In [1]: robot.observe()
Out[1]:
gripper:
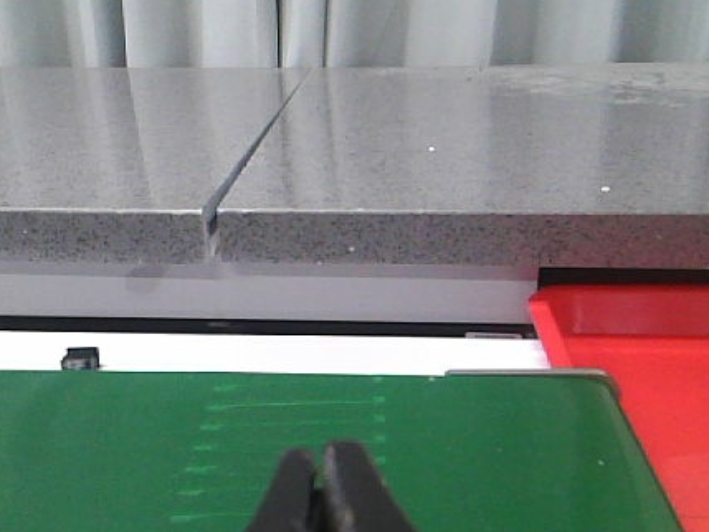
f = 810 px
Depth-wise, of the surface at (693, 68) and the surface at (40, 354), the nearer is the surface at (40, 354).
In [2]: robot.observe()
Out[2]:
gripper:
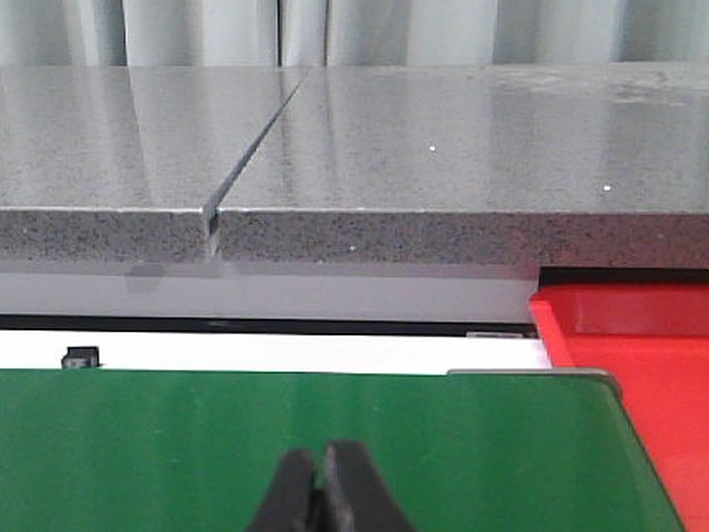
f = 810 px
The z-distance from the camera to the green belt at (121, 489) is 0.305 m.
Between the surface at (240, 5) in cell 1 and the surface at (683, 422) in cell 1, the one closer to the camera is the surface at (683, 422) in cell 1.
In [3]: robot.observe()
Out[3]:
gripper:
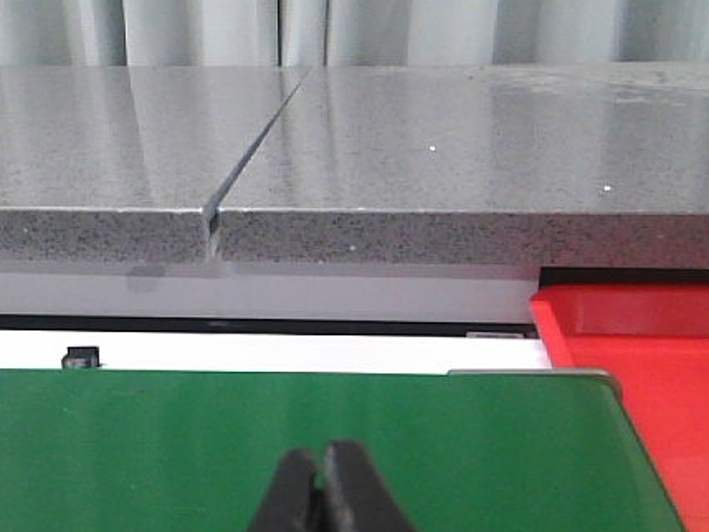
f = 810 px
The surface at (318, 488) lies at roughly 0.097 m from the camera.
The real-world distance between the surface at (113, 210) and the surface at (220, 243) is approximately 0.074 m.
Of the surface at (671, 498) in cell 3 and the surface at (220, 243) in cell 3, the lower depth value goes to the surface at (671, 498) in cell 3.
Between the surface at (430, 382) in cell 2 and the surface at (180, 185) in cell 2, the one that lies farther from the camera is the surface at (180, 185) in cell 2.
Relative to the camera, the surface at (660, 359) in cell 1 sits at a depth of 0.540 m.
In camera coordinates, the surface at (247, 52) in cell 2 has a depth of 1.137 m.
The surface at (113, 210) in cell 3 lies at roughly 0.537 m from the camera.
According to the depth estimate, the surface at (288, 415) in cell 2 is 0.352 m from the camera.
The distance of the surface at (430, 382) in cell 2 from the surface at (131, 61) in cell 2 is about 0.927 m.
